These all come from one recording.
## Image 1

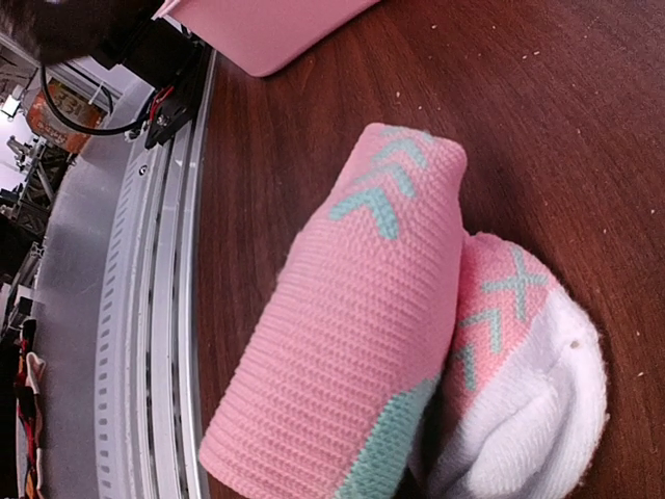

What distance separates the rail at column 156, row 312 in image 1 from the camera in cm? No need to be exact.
18

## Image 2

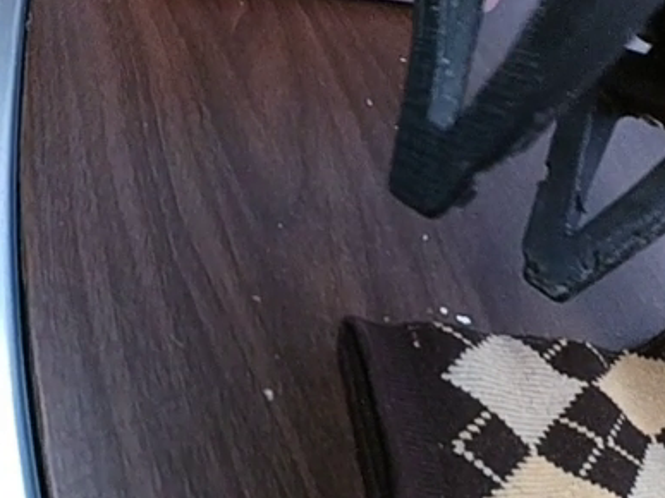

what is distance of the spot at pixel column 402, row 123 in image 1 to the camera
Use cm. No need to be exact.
13

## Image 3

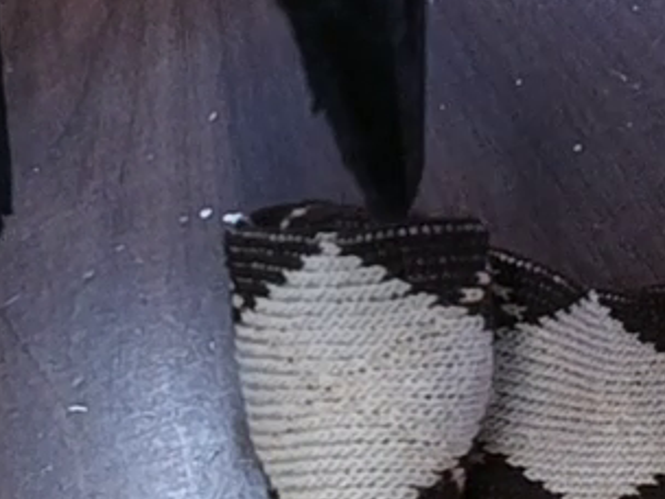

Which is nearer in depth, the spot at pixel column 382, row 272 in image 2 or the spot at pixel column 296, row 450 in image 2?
spot at pixel column 296, row 450 in image 2

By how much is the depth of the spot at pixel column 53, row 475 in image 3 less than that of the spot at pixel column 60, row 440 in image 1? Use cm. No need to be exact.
9

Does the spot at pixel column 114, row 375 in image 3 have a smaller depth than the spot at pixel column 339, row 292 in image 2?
yes

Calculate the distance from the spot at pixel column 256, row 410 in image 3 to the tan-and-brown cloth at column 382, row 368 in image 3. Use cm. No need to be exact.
2

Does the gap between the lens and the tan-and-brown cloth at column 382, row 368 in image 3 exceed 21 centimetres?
no

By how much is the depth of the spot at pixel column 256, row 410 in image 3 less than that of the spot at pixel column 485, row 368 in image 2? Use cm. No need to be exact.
7

